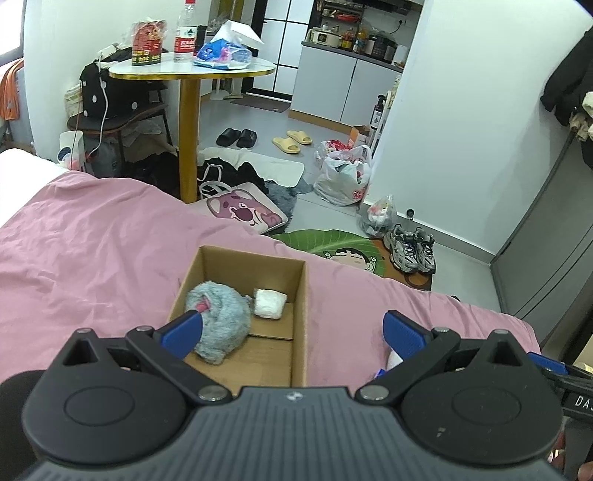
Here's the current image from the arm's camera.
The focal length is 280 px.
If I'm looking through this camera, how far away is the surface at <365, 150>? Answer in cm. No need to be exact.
Close to 140 cm.
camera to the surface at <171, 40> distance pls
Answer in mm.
Depth: 608 mm.
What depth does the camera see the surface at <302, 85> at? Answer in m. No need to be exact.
Approximately 2.12 m.
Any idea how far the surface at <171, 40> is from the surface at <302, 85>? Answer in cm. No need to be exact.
Looks like 176 cm.
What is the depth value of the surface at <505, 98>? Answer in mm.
Roughly 832 mm.
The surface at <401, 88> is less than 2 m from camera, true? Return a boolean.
True
